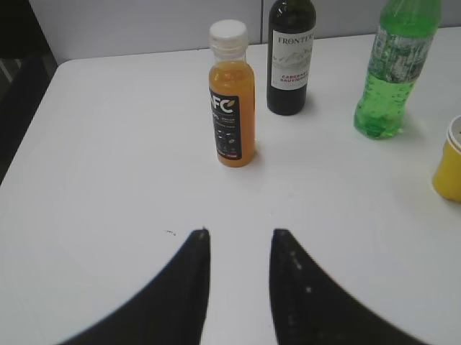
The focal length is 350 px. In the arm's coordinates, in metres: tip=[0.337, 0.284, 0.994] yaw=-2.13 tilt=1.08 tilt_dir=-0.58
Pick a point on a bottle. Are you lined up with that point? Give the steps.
Bottle: at (408, 21)
Where the gripper would land, going straight down: below the image
Error right in the image ~ 0.177 m
Error up in the image ~ 0.297 m
Image right, in the arm's axes = (cos(yaw), sin(yaw)) = (cos(-2.13), sin(-2.13)) = (-0.531, -0.848)
Image up, in the arm's axes = (-sin(yaw), cos(yaw)) = (0.848, -0.531)
Move = error right * image right + error up * image up = 0.177 * (-0.531, -0.848) + 0.297 * (0.848, -0.531) = (0.158, -0.308) m
Target = tip + move = (0.337, 0.284) + (0.158, -0.308) = (0.495, -0.024) m
Length of the move = sqrt(0.158**2 + (-0.308)**2) = 0.346 m
Lined up (within 0.02 m)? 0.346 >= 0.02, so no
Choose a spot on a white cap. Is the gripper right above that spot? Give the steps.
White cap: at (227, 34)
Where the gripper would land, going straight down: below the image
Error right in the image ~ -0.007 m
Error up in the image ~ 0.265 m
Image right, in the arm's axes = (cos(yaw), sin(yaw)) = (cos(-2.13), sin(-2.13)) = (-0.531, -0.848)
Image up, in the arm's axes = (-sin(yaw), cos(yaw)) = (0.848, -0.531)
Move = error right * image right + error up * image up = -0.007 * (-0.531, -0.848) + 0.265 * (0.848, -0.531) = (0.228, -0.135) m
Target = tip + move = (0.337, 0.284) + (0.228, -0.135) = (0.565, 0.149) m
Length of the move = sqrt(0.228**2 + (-0.135)**2) = 0.265 m
Lined up (within 0.02 m)? 0.265 >= 0.02, so no
